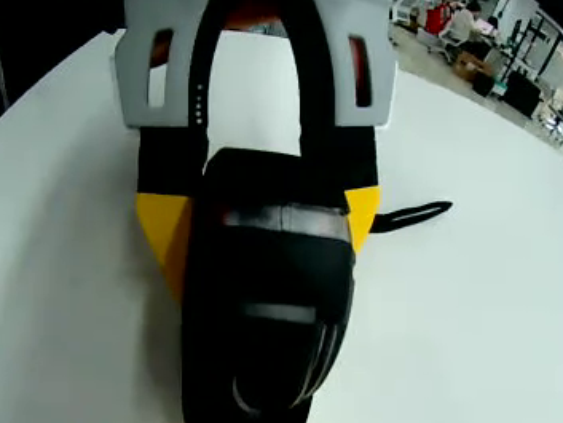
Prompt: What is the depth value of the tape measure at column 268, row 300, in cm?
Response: 7.5 cm

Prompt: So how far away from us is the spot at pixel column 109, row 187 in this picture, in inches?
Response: 7.2 in

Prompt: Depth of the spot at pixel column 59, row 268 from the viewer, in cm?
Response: 13.8 cm

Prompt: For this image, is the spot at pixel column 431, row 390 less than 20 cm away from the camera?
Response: Yes

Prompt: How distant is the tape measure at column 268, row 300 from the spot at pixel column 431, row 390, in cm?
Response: 11.7 cm

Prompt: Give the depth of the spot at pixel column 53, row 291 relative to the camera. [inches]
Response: 5.1 in

